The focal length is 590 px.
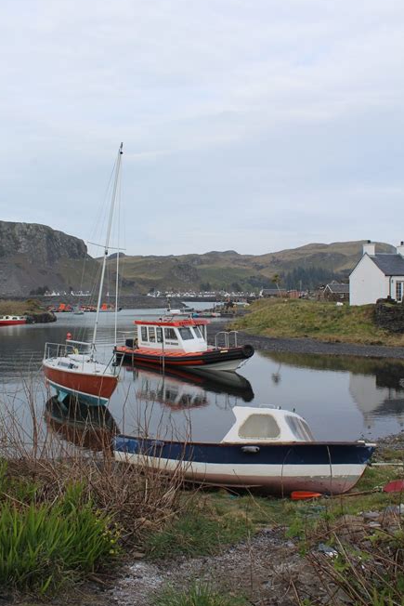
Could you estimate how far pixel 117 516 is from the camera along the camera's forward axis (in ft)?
22.2

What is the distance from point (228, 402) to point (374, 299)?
31.5m

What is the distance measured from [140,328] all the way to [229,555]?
33.2 metres

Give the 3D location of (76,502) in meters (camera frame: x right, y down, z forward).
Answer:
(-1.35, 2.15, 6.33)

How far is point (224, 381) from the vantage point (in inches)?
1302

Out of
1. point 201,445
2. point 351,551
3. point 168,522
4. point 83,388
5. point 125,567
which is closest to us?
point 351,551

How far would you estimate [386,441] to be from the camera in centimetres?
1745

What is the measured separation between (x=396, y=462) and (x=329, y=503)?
5.06 m

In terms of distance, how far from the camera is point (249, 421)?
40.0 ft

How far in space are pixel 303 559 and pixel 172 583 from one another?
1.31m

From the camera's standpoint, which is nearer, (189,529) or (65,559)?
(65,559)

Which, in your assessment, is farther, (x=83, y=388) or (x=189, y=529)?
(x=83, y=388)

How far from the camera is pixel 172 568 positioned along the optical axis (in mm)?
6086

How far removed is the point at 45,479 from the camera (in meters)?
7.41

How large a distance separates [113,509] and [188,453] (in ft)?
15.3

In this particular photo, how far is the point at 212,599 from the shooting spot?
4.55 meters

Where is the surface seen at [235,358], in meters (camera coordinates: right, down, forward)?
(1.91, 3.17, 33.71)

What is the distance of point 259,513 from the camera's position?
30.9 ft

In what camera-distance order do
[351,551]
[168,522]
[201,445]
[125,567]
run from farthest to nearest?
[201,445] > [168,522] > [125,567] > [351,551]

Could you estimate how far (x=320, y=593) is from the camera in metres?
4.71

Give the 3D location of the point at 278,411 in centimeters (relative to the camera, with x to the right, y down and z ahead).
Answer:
(158, 225, 1221)

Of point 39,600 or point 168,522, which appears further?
point 168,522

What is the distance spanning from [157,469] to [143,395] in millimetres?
20889
